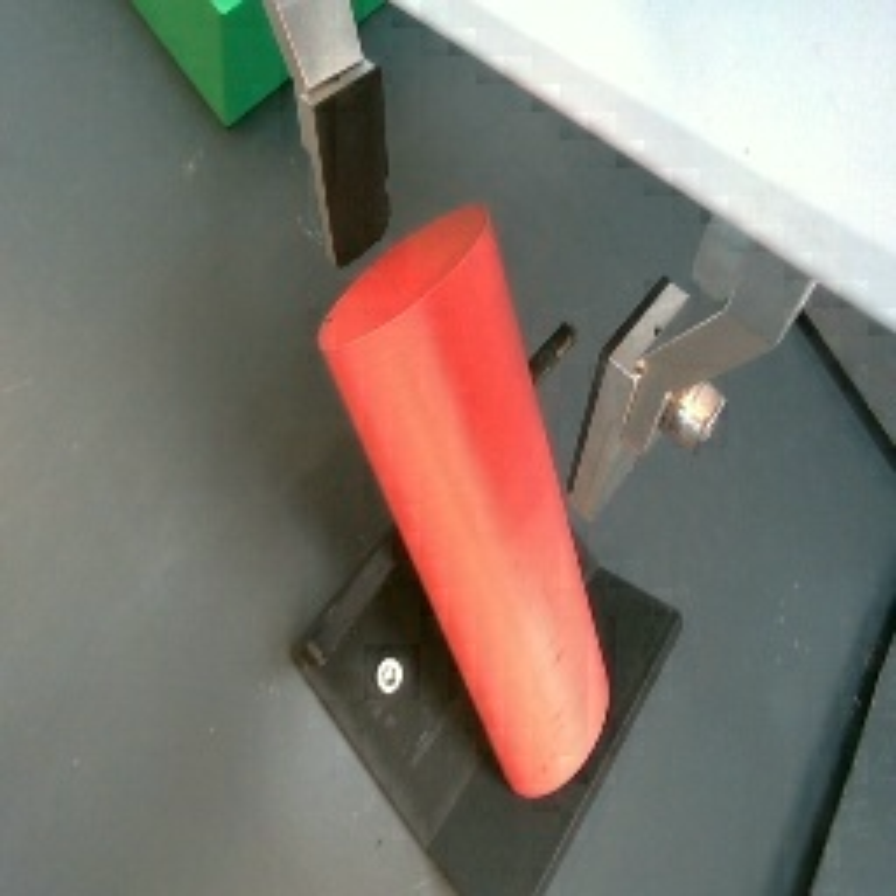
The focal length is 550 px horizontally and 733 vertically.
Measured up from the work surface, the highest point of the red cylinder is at 121 mm.
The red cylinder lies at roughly 128 mm from the camera.
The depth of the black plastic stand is 214 mm.
